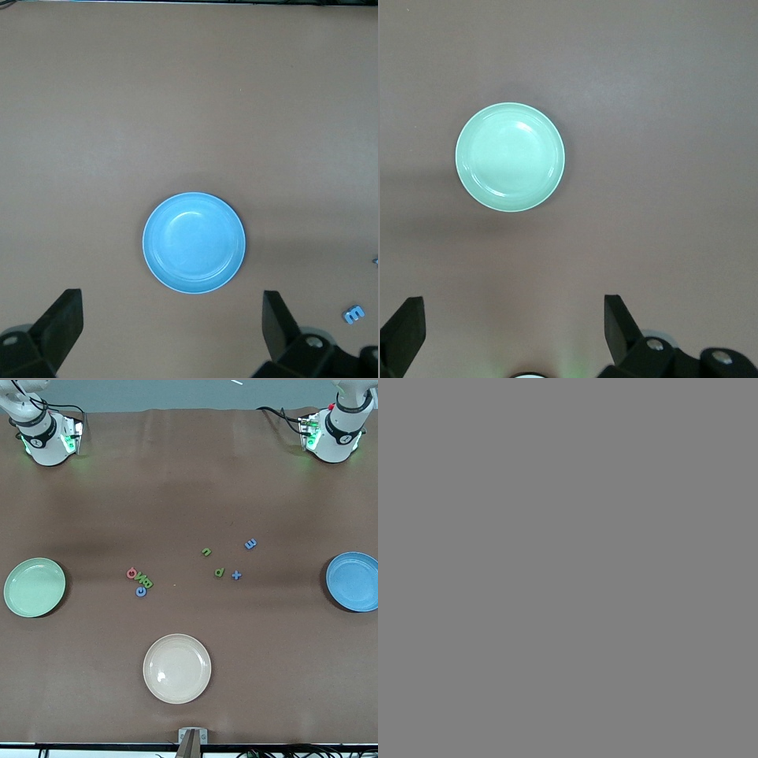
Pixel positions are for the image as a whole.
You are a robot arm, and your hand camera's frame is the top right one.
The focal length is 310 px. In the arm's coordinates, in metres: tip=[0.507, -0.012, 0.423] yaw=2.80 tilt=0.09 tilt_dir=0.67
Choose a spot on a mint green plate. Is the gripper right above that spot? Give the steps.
Mint green plate: pixel (509, 157)
Going straight down, the gripper lands at: (537, 179)
Gap right in the image ~ -0.052 m
Gap up in the image ~ 0.041 m
Image right, in the arm's axes = (cos(yaw), sin(yaw)) = (cos(2.80), sin(2.80)) = (-0.942, 0.335)
Image up, in the arm's axes = (-sin(yaw), cos(yaw)) = (-0.335, -0.942)
Move = gap right * image right + gap up * image up = -0.052 * (-0.942, 0.335) + 0.041 * (-0.335, -0.942) = (0.035, -0.056) m
Goal = tip + move = (0.507, -0.012) + (0.035, -0.056) = (0.542, -0.068) m
Length of the move = sqrt(0.035**2 + (-0.056)**2) = 0.066 m
Lined up (within 0.02 m)? 0.066 >= 0.02, so no
